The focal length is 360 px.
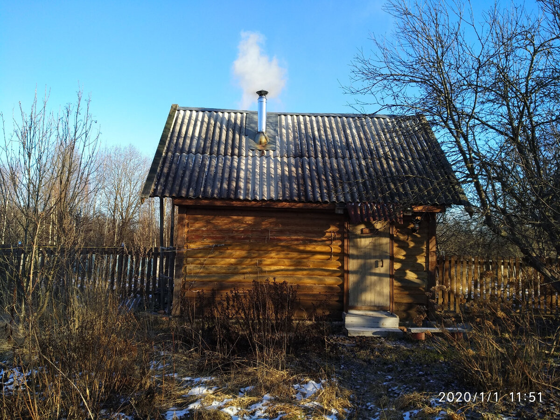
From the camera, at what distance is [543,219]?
6.05 metres

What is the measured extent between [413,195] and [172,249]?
18.2 ft

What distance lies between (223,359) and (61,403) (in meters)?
2.19

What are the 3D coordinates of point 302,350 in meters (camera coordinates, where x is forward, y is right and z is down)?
(5.95, 0.37, 2.32)

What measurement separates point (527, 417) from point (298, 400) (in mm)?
2551

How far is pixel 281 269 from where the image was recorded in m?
8.11

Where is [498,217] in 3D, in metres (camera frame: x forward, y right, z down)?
(6.55, 3.95, 0.13)

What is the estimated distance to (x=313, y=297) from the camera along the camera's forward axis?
26.6ft

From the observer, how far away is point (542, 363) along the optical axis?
179 inches

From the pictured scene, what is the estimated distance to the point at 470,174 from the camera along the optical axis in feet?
22.6

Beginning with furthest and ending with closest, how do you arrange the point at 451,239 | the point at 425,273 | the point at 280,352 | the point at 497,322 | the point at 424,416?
the point at 451,239 → the point at 425,273 → the point at 497,322 → the point at 280,352 → the point at 424,416

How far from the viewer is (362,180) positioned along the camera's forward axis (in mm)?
7516

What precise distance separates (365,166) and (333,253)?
2.46 m

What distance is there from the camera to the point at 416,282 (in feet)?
27.1

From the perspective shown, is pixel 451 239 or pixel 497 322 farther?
pixel 451 239

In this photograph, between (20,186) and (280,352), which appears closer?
(280,352)

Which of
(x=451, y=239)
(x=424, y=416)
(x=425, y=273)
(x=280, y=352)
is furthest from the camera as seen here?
(x=451, y=239)

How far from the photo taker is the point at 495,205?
6.34 m

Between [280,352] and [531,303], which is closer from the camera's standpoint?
[280,352]

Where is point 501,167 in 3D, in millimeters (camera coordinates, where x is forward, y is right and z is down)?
(6289, 3864, -744)

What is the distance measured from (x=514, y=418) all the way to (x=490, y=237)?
6619mm

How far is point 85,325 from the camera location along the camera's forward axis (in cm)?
436

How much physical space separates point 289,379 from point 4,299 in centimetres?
602
